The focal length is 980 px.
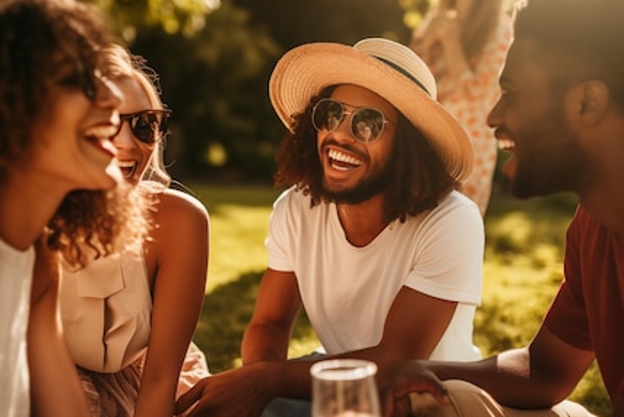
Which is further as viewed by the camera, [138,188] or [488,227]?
[488,227]

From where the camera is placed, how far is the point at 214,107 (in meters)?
24.5

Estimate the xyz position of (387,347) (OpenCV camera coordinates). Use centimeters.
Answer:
(31, 56, 397)

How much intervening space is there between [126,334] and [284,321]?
1.05m

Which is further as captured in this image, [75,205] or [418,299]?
[418,299]

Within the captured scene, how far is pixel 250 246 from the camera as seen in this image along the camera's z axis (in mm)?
11435

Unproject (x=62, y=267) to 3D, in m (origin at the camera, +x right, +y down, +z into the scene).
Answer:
(-0.84, 0.20, 3.30)

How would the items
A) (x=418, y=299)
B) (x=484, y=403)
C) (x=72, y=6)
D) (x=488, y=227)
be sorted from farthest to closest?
(x=488, y=227) → (x=418, y=299) → (x=484, y=403) → (x=72, y=6)

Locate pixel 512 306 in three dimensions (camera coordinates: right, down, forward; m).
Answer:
(1.65, 0.81, 8.14)

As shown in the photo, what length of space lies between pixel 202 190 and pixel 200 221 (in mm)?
16260

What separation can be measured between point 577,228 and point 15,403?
1.87 m

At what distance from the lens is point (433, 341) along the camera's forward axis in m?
4.07

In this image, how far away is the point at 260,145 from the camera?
25.7 m

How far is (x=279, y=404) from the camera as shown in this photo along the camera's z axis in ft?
13.2

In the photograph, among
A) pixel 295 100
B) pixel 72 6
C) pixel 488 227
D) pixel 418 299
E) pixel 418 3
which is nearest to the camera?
pixel 72 6

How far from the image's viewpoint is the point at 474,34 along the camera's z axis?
279 inches

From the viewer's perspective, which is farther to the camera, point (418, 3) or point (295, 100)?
point (418, 3)

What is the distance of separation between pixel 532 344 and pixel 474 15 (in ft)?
13.2

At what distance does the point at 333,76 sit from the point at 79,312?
1.60m

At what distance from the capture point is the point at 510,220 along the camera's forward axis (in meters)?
15.3

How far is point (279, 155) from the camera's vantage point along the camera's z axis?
15.5ft

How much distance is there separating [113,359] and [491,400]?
4.65 ft

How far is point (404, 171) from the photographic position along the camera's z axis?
4.26m
